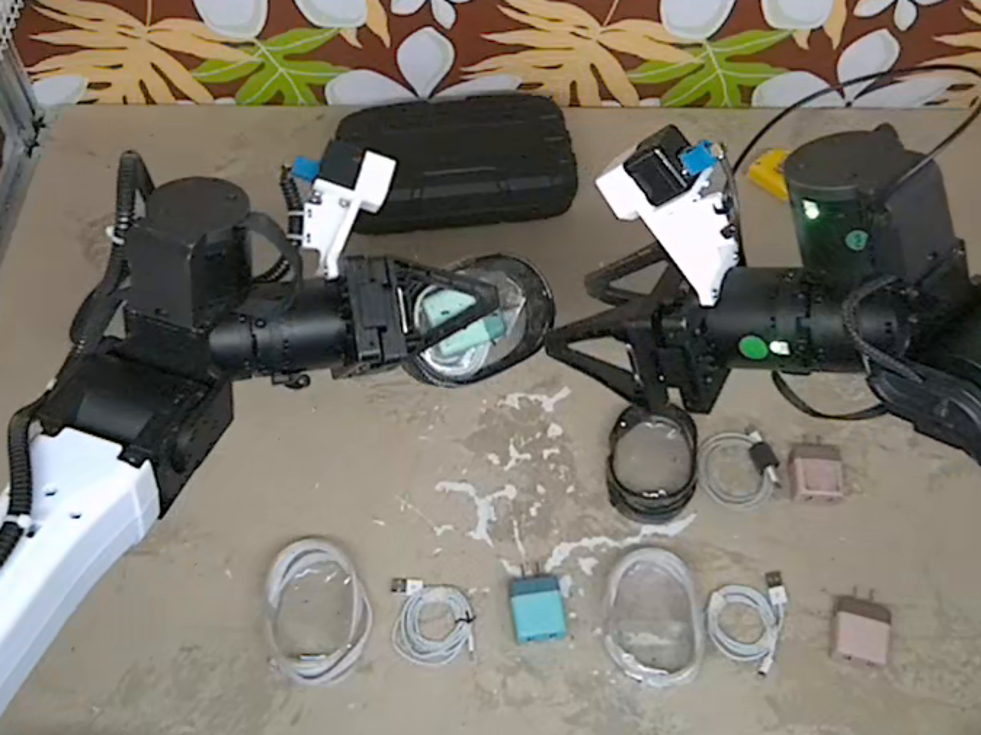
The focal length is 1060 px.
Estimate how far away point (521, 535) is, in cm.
92.2
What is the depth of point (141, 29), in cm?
118.1
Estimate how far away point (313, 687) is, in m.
0.837
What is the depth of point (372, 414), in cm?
99.4
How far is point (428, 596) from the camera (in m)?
0.879
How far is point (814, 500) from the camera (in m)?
0.934
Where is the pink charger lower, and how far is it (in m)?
(862, 625), 0.855 m
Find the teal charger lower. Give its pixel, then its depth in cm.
(538, 604), 86.4 cm
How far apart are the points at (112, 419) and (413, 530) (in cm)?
43.4
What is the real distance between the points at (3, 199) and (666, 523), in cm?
82.2
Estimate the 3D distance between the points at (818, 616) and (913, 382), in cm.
46.8
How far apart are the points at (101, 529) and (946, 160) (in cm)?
103.9
